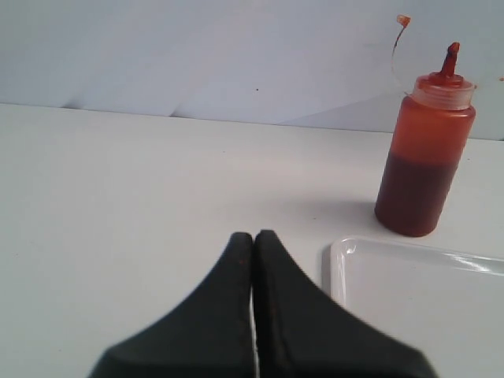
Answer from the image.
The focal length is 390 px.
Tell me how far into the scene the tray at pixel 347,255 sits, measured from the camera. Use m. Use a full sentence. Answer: Relative to the camera, the tray at pixel 347,255 sits at a depth of 0.407 meters.
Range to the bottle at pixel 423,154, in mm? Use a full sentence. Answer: Along the camera's viewing axis, the bottle at pixel 423,154 is 393 millimeters out.
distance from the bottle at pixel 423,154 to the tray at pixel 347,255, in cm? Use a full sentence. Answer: The distance of the bottle at pixel 423,154 from the tray at pixel 347,255 is about 12.8 centimeters.
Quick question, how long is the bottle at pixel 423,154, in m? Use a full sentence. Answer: Based on the photo, the length of the bottle at pixel 423,154 is estimated at 0.193 meters.
